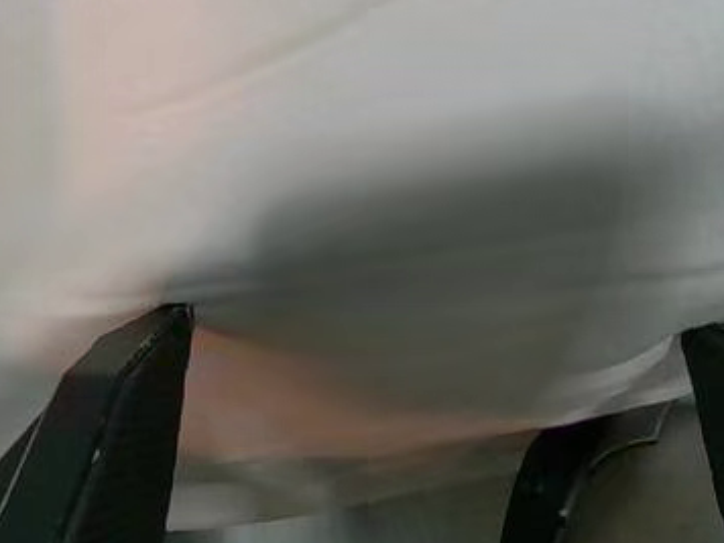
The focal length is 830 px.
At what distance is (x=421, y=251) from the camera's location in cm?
9.7

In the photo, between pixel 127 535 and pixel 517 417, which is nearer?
pixel 127 535

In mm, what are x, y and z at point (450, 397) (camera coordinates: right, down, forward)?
(13, 19, 122)

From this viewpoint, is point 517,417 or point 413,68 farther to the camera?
point 517,417

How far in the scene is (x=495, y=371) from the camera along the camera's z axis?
114 mm

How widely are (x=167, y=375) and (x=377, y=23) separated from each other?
0.156 feet

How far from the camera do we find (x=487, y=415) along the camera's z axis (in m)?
0.13

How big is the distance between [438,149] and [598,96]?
0.059 ft

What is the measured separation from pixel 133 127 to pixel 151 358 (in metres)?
0.04

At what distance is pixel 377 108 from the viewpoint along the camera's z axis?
9.3cm

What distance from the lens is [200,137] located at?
0.10 metres

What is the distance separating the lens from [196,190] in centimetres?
10.5

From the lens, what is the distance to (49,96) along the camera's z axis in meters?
0.12

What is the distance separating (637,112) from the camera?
3.39 inches

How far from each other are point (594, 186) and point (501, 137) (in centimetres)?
1.2

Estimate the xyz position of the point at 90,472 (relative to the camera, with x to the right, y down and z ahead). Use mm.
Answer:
(-25, 19, 78)

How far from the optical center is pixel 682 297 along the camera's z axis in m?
0.10

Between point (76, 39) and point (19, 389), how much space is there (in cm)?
5.6

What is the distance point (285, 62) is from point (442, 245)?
0.095 feet

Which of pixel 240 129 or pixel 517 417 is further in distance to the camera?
pixel 517 417

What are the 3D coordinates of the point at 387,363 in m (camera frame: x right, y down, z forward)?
(0.004, 0.012, 0.114)
